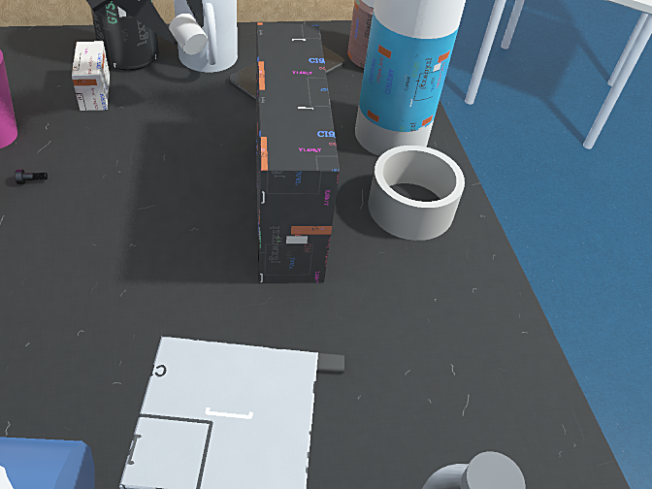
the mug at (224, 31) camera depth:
0.784 metres
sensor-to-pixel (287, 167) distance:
0.501 metres
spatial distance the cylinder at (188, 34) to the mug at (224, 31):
0.115 metres
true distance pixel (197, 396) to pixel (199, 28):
0.503 metres
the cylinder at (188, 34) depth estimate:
0.678 metres
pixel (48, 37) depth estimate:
0.835 metres
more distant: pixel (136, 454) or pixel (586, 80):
Pixel (586, 80)
